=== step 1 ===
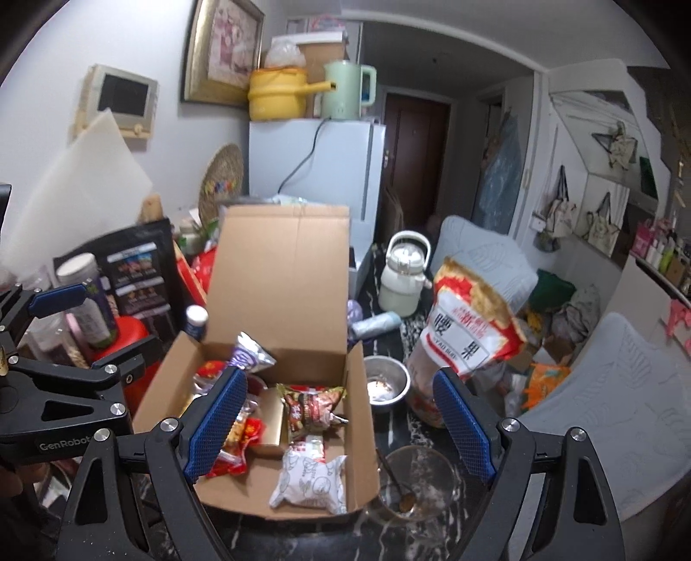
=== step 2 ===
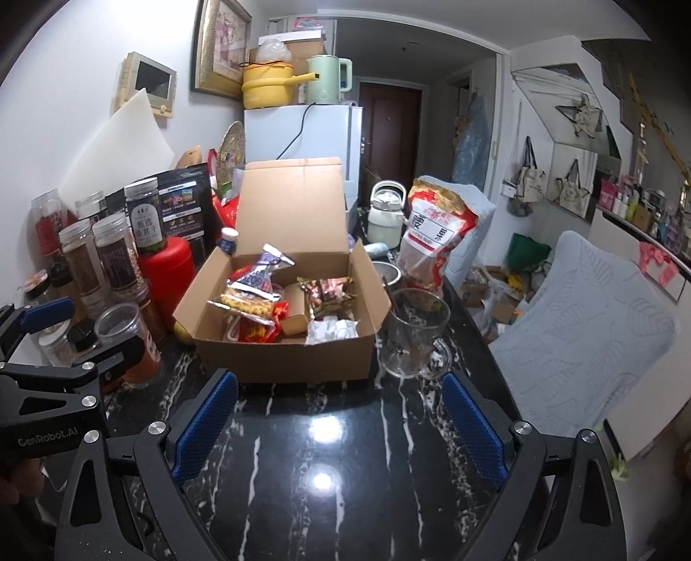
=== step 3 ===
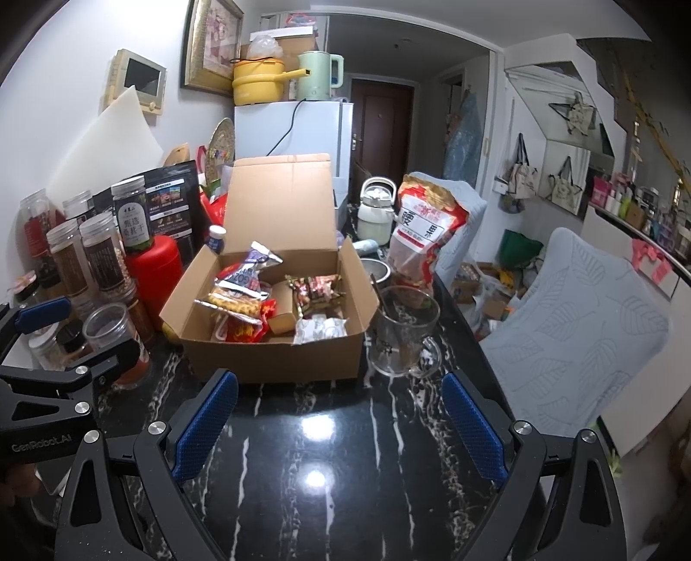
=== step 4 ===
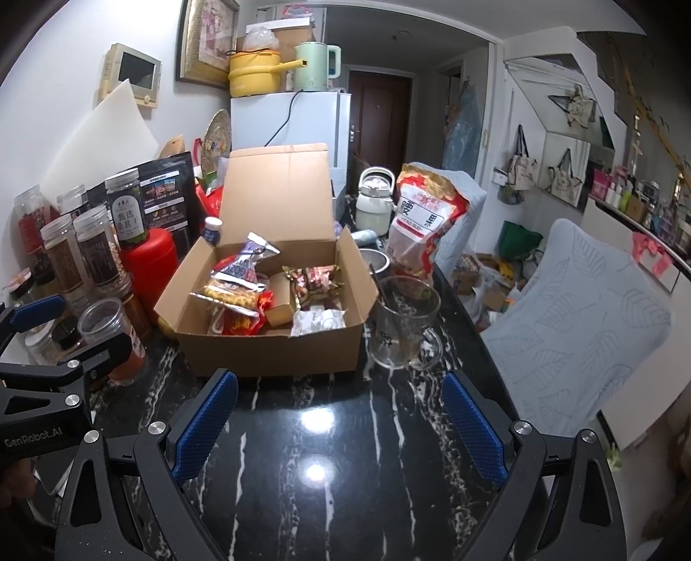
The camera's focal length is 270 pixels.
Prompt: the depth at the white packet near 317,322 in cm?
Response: 36.4 cm.

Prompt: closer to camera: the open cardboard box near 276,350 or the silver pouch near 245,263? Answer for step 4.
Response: The open cardboard box.

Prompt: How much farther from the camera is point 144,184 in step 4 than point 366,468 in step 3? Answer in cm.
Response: 10.6 cm.

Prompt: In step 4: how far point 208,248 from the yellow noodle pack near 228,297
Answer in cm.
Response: 14.1 cm.

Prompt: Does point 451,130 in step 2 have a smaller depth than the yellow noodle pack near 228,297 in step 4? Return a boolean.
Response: False

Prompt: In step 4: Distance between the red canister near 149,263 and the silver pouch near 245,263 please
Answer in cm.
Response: 16.3 cm.

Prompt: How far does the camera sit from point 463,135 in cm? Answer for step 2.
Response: 182.8 cm.

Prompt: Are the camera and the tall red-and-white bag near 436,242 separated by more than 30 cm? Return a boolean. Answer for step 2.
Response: True

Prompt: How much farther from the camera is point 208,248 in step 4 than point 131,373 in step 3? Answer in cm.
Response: 14.9 cm.

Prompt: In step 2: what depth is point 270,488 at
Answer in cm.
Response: 22.7 cm.

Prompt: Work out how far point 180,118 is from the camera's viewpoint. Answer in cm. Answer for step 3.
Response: 61.9 cm.

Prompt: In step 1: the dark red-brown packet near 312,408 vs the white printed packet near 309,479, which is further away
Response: The dark red-brown packet.

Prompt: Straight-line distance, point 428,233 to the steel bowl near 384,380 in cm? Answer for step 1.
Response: 345.9 cm.

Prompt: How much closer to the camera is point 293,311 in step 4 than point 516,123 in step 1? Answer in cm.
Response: 102.7 cm.

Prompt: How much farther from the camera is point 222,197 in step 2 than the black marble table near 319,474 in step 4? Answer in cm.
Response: 46.1 cm.

